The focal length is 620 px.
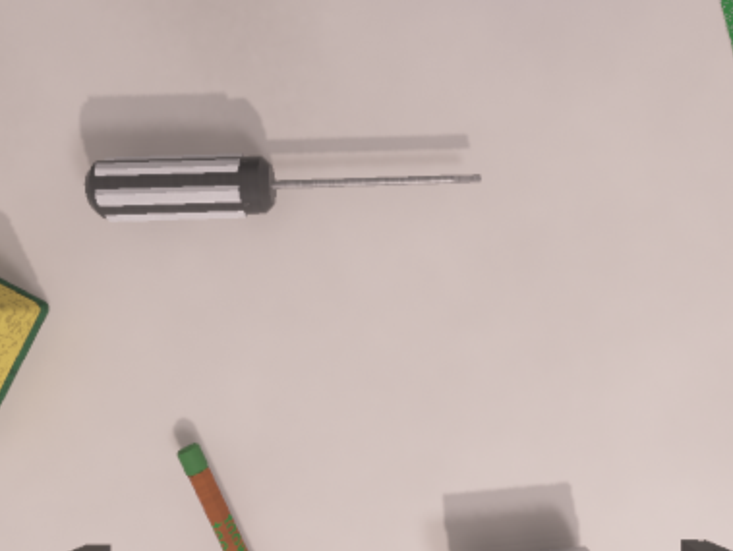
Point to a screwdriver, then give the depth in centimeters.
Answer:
(207, 186), 22.3 centimeters

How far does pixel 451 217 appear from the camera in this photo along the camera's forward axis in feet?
0.79

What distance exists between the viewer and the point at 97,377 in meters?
0.25

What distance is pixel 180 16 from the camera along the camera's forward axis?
243 millimetres

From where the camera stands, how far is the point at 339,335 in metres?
0.24

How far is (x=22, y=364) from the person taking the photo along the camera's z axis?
24.8 centimetres

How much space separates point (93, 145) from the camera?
0.804 feet

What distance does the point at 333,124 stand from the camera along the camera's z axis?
0.24m
